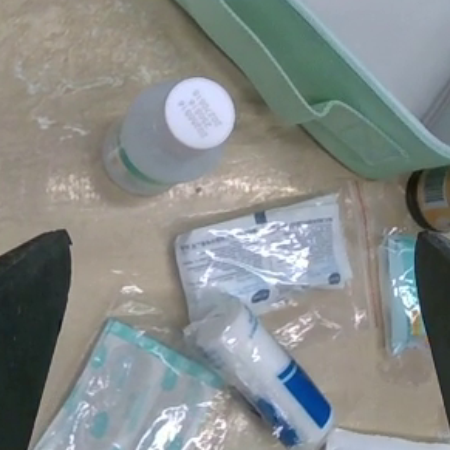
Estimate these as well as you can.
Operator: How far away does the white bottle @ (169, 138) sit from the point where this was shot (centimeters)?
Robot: 23.1 centimeters.
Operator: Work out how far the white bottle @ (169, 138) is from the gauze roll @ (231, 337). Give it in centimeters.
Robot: 11.0 centimeters.
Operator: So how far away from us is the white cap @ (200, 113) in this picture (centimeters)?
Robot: 23.3 centimeters.
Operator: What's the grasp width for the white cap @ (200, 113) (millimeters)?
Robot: 27 millimeters.
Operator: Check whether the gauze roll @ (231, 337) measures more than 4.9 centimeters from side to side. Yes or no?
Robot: No.
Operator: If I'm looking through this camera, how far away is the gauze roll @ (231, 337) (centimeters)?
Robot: 28.4 centimeters.
